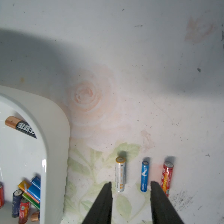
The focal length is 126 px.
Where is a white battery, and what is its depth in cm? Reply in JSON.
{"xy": [120, 173], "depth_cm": 18.0}
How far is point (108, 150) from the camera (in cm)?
18.7
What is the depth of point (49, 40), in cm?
15.8
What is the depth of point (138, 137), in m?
0.177
